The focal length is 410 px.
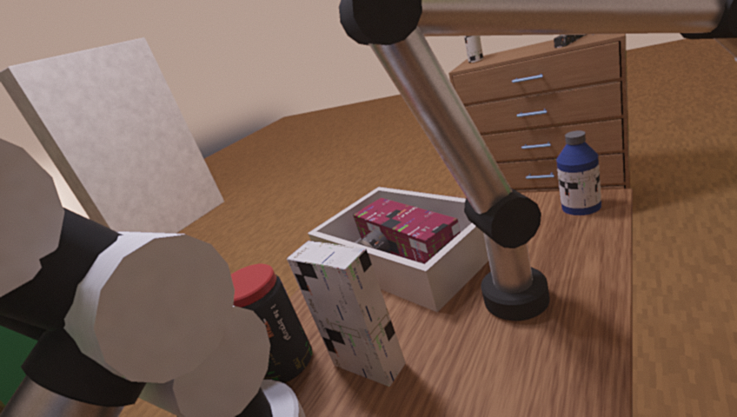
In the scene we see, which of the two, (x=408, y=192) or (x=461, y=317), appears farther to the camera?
(x=408, y=192)

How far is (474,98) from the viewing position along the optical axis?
68.16 inches

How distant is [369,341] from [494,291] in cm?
18.9

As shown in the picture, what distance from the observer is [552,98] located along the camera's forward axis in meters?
1.59

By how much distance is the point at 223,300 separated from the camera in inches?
13.46

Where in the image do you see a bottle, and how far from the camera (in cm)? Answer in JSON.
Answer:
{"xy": [579, 176], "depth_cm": 68.2}

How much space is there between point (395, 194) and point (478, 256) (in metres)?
0.26

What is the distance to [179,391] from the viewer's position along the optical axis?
0.35m

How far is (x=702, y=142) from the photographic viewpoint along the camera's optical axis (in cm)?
203.5

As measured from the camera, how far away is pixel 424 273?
575 mm

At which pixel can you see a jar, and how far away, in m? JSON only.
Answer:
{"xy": [277, 320], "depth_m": 0.528}

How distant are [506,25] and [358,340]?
39.0 cm

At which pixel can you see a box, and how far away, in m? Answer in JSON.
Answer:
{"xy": [348, 309], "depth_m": 0.469}

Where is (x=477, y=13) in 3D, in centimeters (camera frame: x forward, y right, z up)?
(41.1, 11.0, 19.6)

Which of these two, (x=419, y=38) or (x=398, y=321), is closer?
(x=419, y=38)

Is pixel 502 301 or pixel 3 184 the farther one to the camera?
pixel 502 301

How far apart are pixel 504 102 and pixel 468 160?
1.36 meters

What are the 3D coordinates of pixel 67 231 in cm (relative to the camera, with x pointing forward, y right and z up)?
(28.8, -21.2, -1.6)

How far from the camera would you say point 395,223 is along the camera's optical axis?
28.68 inches

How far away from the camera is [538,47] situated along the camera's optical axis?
167.1cm
